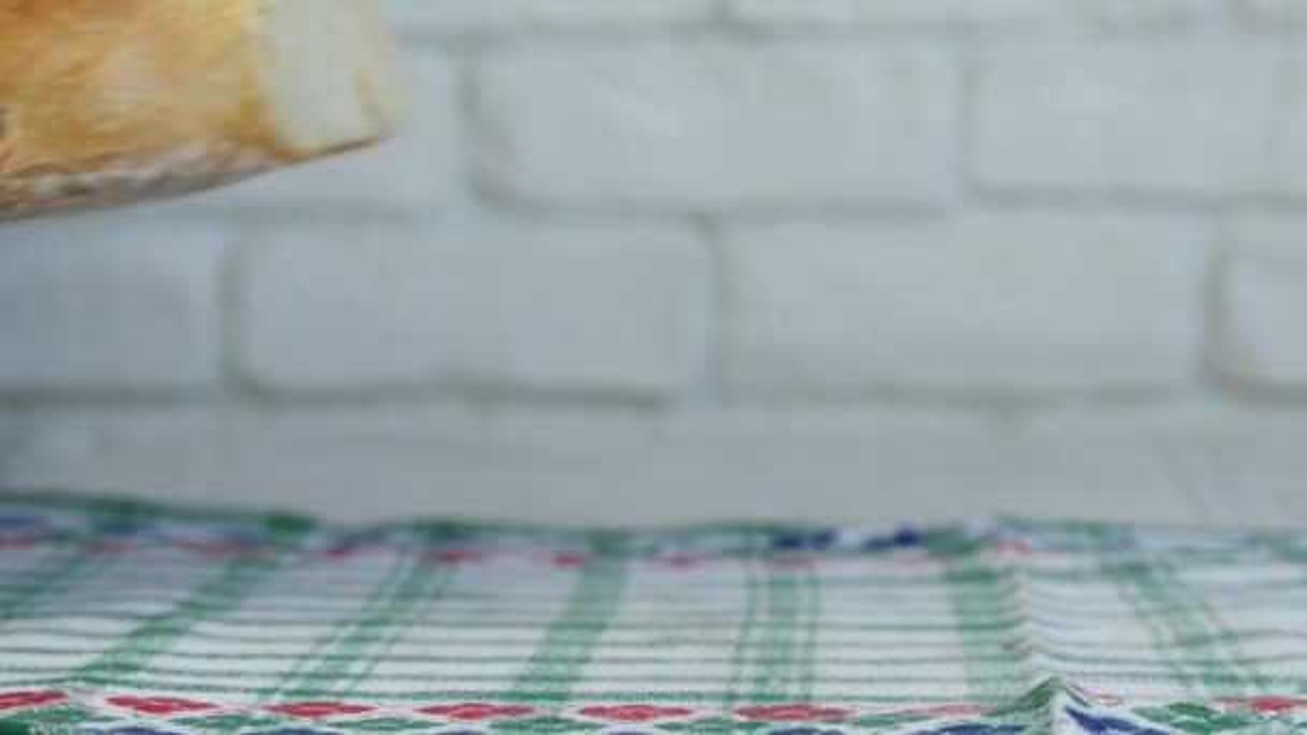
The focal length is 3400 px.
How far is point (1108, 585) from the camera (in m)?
1.218
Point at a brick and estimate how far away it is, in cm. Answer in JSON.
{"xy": [966, 308], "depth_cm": 145.3}
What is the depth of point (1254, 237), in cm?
144.5
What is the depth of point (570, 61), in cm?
144.5
